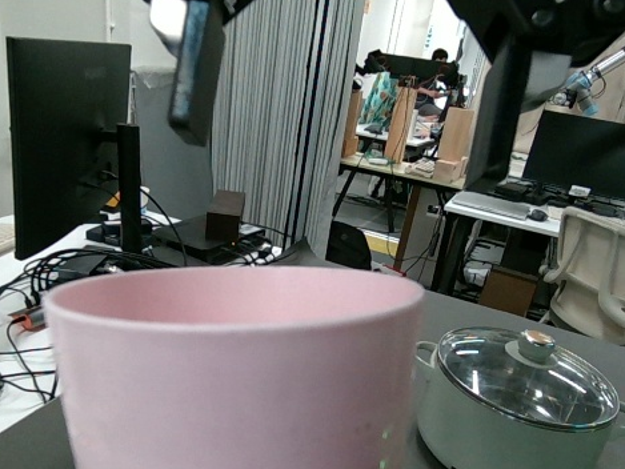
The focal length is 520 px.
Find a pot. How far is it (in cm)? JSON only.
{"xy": [519, 413], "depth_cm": 60.4}
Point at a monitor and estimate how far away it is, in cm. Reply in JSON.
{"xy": [611, 157], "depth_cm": 227.5}
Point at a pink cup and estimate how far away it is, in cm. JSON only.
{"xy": [237, 397], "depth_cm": 7.4}
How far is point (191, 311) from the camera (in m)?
0.129
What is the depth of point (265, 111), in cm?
239.4
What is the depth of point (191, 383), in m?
0.072
